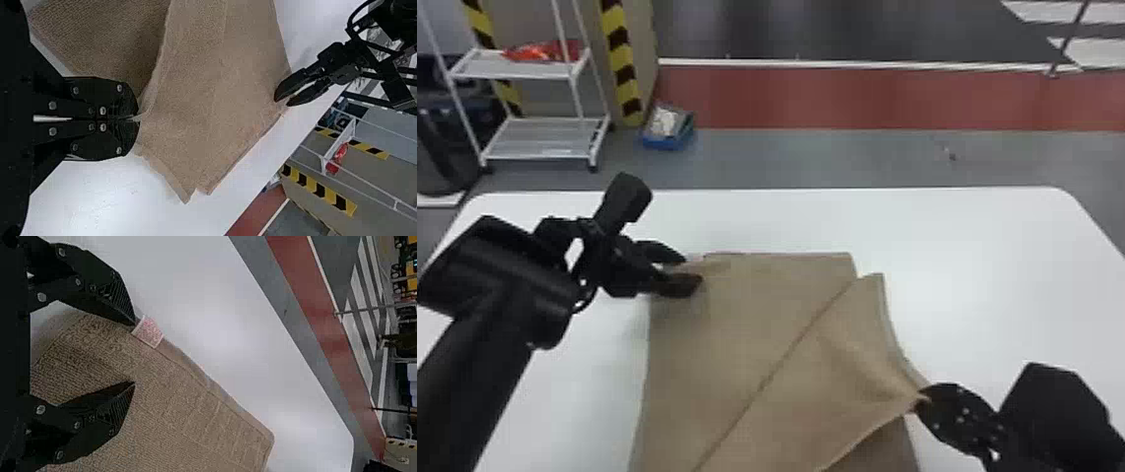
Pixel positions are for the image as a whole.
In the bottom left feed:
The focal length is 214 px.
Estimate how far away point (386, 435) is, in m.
5.353
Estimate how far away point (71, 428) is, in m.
0.112
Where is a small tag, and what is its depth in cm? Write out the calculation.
Pixel: (149, 330)
Opposite edges: (138, 324), (160, 340)
Size in the image = √((160 - 138)² + (340 - 324)²) = 27 px
True size ≈ 2.6 cm
Depth = focal length × true size / size in the image = 214 × 2.6 / 27 = 20.6 cm
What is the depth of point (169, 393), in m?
0.224
